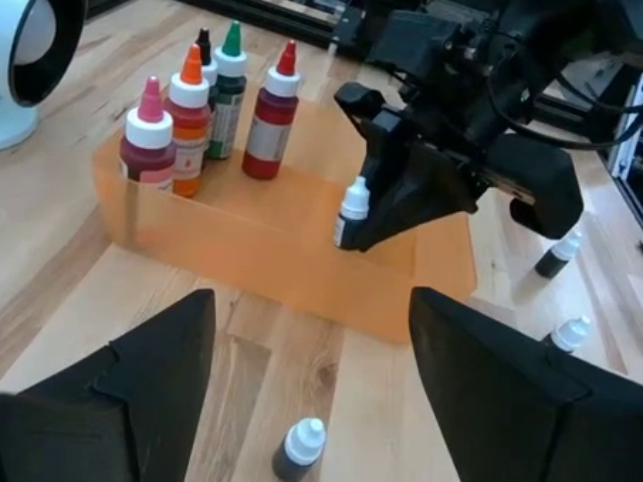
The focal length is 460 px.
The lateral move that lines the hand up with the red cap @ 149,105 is 8 centimeters left.
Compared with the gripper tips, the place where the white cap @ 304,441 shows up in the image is lower.
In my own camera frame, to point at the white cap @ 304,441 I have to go down.
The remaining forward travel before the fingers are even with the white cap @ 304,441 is 7 centimeters.
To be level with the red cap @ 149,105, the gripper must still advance 18 centimeters.
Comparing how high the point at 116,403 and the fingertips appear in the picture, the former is lower.
